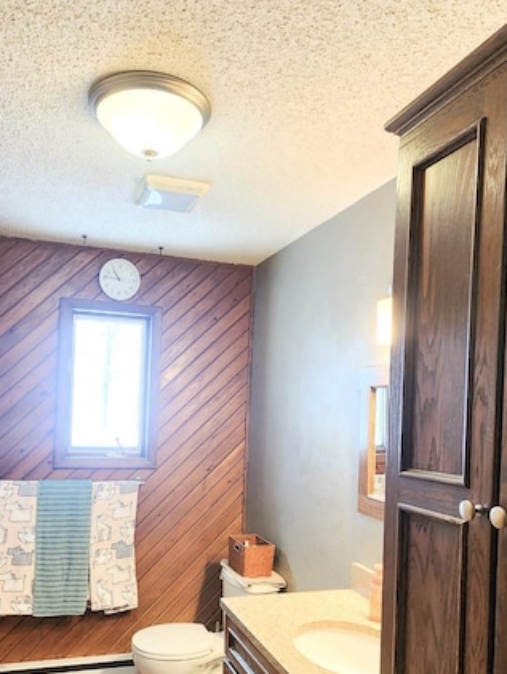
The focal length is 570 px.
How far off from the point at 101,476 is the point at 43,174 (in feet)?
5.43

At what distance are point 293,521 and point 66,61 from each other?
2.20 meters

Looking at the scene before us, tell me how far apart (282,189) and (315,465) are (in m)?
1.25

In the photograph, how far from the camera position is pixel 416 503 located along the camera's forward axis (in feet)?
3.43

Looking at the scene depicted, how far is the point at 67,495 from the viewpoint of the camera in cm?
297

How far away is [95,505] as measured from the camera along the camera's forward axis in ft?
9.94

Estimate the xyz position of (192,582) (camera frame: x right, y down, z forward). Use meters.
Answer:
(-0.37, 1.48, 3.23)

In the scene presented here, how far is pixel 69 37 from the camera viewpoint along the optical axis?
1515mm

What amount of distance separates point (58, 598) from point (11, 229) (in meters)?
1.96

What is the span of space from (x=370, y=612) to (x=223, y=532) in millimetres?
1577

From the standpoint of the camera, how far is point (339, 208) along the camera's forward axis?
106 inches

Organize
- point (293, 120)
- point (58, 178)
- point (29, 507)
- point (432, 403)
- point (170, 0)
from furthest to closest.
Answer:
1. point (29, 507)
2. point (58, 178)
3. point (293, 120)
4. point (170, 0)
5. point (432, 403)

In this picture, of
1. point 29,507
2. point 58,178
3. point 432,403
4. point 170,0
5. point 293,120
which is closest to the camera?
point 432,403

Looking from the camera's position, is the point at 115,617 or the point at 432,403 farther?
the point at 115,617

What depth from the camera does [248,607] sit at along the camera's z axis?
1.90 metres

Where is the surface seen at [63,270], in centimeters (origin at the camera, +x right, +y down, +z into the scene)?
(-107, -34, 322)

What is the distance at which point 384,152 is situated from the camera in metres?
2.13

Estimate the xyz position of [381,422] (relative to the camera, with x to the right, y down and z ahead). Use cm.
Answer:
(50, 36, 229)

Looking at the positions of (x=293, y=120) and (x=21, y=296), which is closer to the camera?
(x=293, y=120)

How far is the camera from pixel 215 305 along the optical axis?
3.52 metres

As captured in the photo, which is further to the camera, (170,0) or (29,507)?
(29,507)

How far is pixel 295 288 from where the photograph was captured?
3.09m

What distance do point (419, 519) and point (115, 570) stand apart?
2.42 meters
